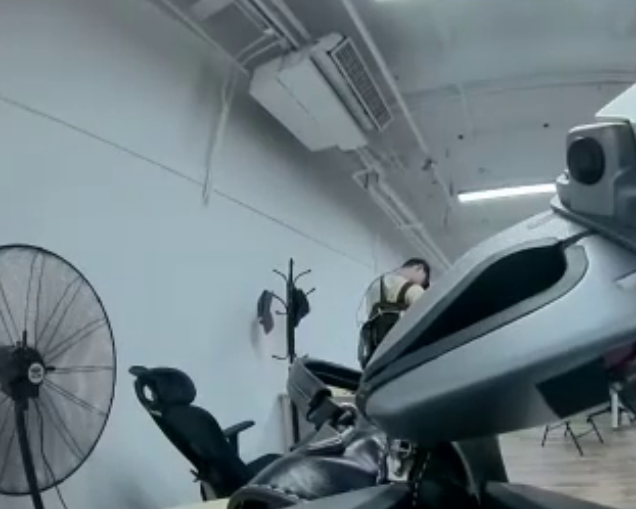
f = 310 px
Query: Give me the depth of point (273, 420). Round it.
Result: 85in
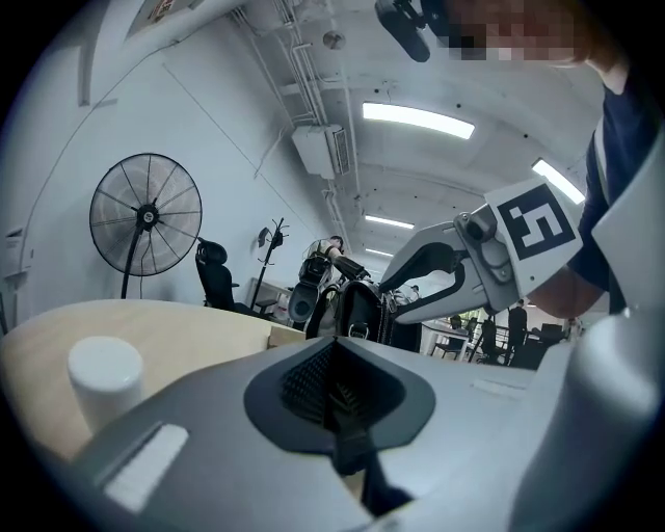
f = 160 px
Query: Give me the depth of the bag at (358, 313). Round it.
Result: 7in
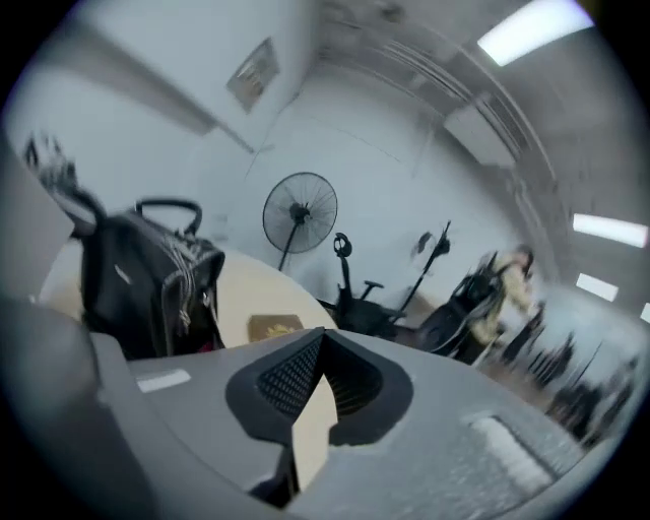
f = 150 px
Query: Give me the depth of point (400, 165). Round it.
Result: 62in
